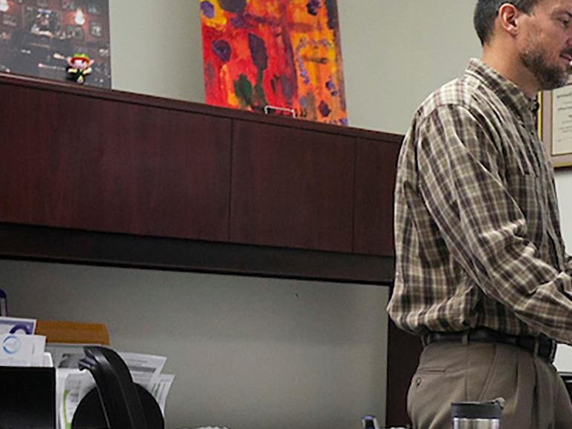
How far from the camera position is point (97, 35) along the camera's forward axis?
13.4 feet

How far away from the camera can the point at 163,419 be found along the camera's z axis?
3884 mm

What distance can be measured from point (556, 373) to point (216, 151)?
1634 millimetres

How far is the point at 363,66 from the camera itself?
4758 millimetres

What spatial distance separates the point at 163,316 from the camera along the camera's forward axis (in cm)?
429

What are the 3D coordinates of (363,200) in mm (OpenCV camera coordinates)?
(242, -45, 4293)

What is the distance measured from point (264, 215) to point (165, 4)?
78 centimetres

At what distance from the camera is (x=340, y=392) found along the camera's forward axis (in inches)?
182

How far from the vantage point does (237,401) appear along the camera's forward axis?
14.4 ft

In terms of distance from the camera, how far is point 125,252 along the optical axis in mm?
3950

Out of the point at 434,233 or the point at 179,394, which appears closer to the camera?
the point at 434,233

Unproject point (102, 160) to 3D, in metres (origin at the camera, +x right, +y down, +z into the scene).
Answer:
(-0.49, -0.14, 3.80)

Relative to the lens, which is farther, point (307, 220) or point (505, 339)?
point (307, 220)

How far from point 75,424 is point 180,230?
60 cm

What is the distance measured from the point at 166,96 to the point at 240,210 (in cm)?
53

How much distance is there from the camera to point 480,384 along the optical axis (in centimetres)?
244

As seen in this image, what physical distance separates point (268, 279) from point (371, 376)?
0.53 metres

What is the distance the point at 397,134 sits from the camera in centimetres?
438

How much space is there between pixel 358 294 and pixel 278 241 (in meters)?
0.67

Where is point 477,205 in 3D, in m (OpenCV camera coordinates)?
(0.33, -0.02, 2.37)

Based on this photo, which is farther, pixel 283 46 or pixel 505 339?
pixel 283 46
